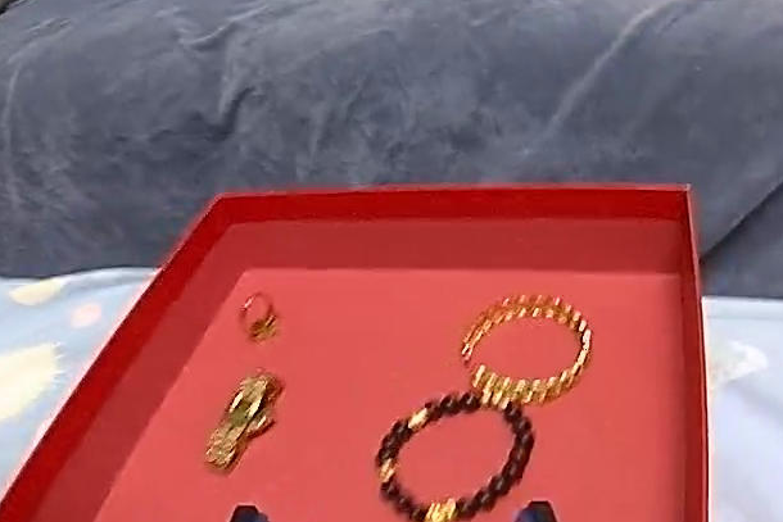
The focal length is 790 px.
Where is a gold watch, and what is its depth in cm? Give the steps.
Position in the image: (243, 421)
Endpoints: (219, 470), (273, 373)
Span in pixels = √((273 - 219)² + (470 - 373)²) = 111 px
Physical span ≈ 4.9 cm
Distance = focal length × physical span / span in pixels = 790 × 4.9 / 111 = 34.9 cm
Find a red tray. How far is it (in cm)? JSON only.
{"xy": [698, 512], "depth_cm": 22.0}
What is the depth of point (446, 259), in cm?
39.1
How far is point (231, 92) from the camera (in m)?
0.819
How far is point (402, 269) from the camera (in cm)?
40.1
